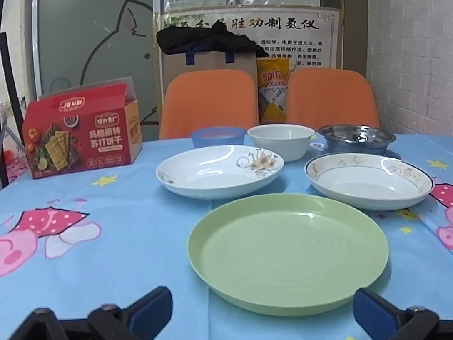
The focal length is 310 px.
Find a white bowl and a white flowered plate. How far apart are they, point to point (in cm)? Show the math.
White bowl: pixel (289, 140), depth ≈ 47.5 cm
White flowered plate: pixel (222, 172), depth ≈ 47.3 cm
Offset in the image plane ≈ 11.6 cm
Depth offset = 47.5 − 47.3 = 0.2 cm
Distance = √(offset in the image plane² + depth offset²) = √(11.6² + 0.2²) = 11.6 cm
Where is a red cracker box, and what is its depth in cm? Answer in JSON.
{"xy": [88, 127], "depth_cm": 47.6}
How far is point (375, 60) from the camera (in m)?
1.33
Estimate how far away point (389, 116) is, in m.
1.28
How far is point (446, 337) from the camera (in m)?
0.08
